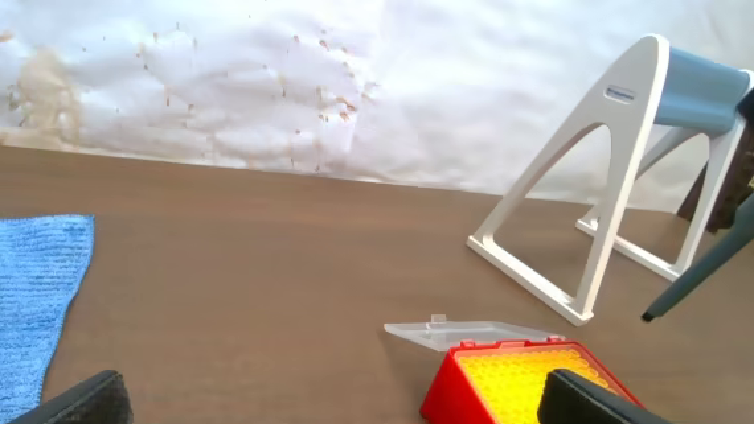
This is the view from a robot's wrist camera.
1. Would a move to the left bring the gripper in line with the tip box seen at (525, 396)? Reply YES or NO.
NO
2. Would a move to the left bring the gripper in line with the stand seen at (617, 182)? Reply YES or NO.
NO
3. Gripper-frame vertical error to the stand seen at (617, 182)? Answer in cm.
Move 6.1 cm down.
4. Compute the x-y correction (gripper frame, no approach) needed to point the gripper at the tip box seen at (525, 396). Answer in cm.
Move 11.9 cm right and 13.6 cm down.
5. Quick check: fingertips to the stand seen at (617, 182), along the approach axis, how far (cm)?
Something like 34.0 cm.
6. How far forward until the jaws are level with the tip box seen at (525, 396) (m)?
0.135 m in the pointing direction.
